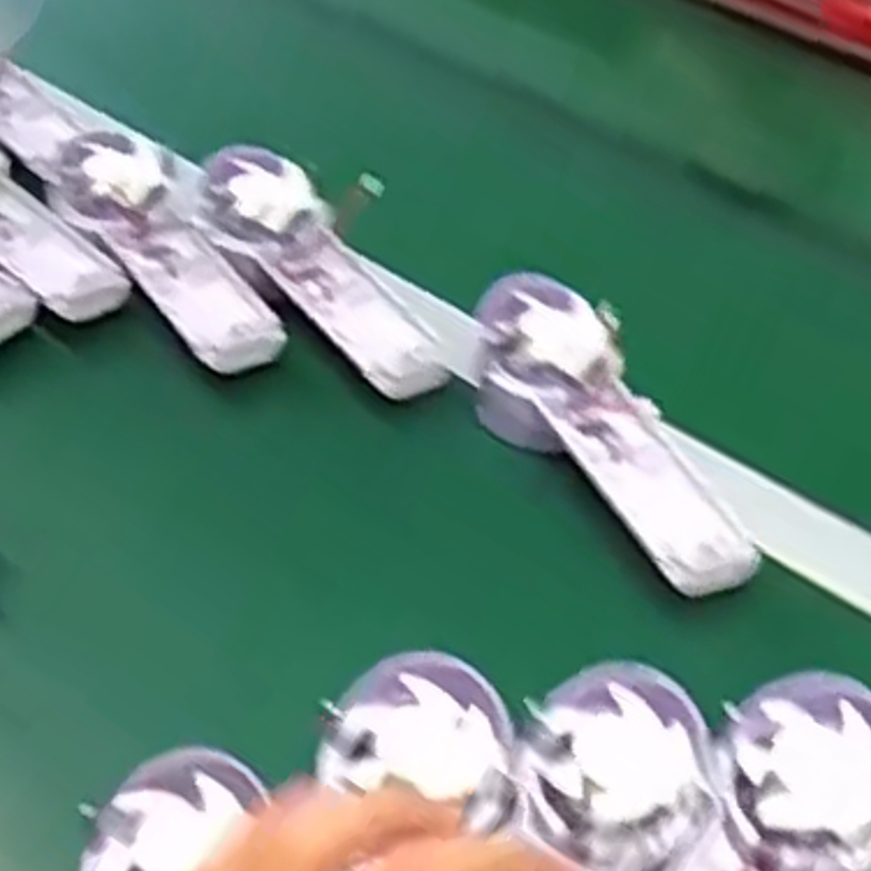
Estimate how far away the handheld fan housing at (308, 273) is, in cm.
67.7
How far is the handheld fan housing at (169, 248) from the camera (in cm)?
69.4
